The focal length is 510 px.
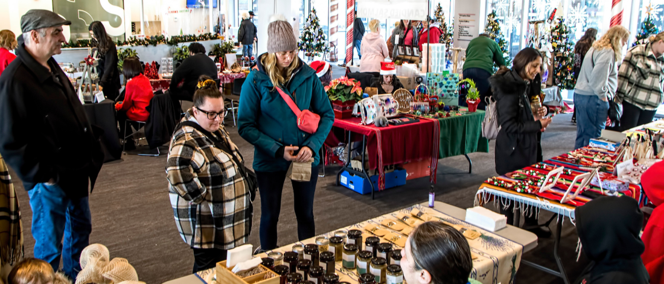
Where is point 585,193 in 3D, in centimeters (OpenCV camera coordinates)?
(139, 28, 278)

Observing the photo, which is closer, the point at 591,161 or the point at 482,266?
the point at 482,266

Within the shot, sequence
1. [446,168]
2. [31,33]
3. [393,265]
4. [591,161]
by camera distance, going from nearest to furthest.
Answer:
1. [393,265]
2. [31,33]
3. [591,161]
4. [446,168]

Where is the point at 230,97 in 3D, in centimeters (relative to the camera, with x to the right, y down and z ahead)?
(-155, -68, 781)

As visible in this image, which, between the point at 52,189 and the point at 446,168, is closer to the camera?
the point at 52,189

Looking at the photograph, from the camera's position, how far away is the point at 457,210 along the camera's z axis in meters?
2.59

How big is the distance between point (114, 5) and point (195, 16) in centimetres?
215

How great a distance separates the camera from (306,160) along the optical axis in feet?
8.88

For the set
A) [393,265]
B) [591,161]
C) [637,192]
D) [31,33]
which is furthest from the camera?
[591,161]

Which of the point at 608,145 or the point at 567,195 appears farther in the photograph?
the point at 608,145

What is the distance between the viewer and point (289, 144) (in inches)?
108

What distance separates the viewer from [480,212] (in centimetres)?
238

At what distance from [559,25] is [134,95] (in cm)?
686

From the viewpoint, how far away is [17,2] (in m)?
9.19

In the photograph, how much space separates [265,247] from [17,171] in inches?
49.3

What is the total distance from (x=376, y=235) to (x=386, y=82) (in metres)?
3.16

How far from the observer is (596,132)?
5.34m

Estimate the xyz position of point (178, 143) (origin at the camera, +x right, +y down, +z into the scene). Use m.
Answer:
(-0.67, 0.01, 2.23)

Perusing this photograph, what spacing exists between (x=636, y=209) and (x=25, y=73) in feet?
8.47

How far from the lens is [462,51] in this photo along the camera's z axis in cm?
802

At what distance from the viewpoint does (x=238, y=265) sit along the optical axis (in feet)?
5.42

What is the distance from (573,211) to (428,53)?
4.12 m

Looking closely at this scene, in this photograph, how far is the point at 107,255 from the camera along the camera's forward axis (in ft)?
5.67
